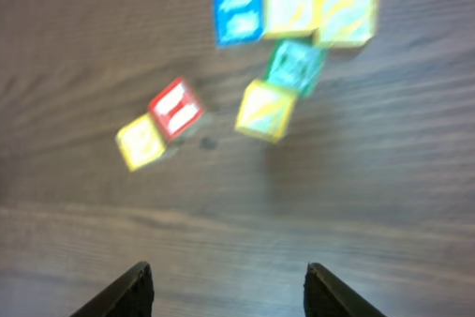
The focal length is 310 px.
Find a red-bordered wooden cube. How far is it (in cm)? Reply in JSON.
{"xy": [176, 109], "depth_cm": 20.5}
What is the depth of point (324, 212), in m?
0.217
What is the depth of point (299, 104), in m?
0.212
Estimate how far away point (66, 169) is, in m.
0.276
